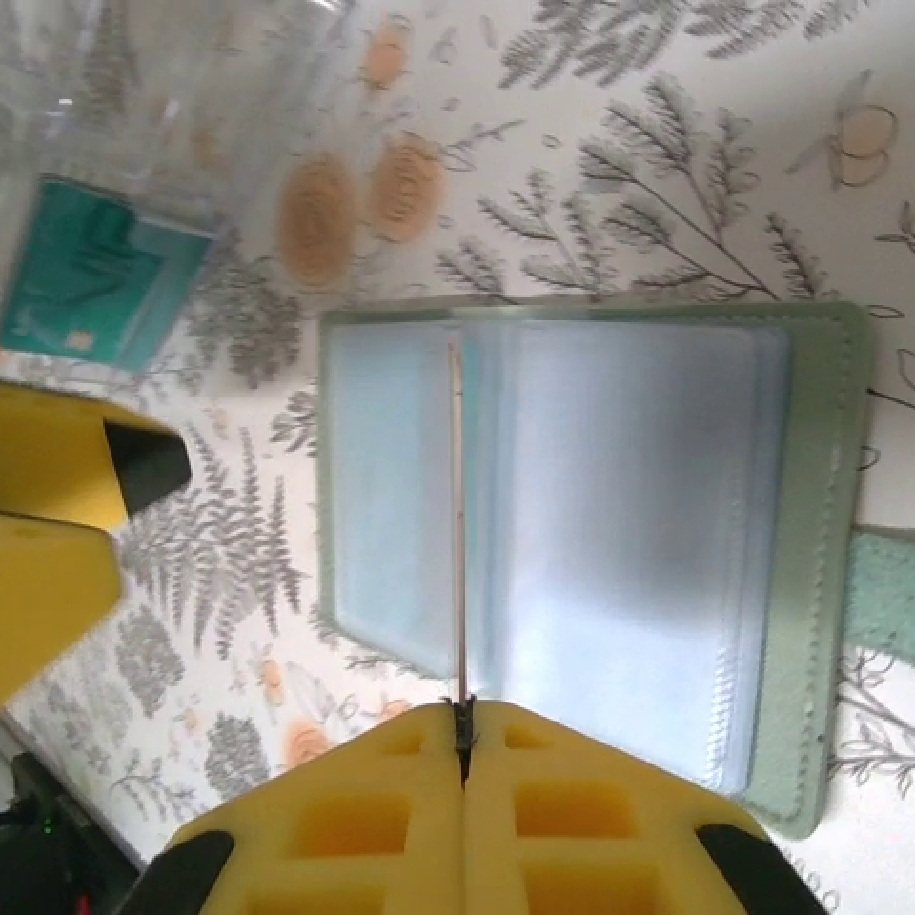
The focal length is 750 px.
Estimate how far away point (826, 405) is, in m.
0.136
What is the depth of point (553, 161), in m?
0.174
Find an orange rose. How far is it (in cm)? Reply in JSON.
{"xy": [319, 218], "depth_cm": 23.7}
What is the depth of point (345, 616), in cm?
23.5
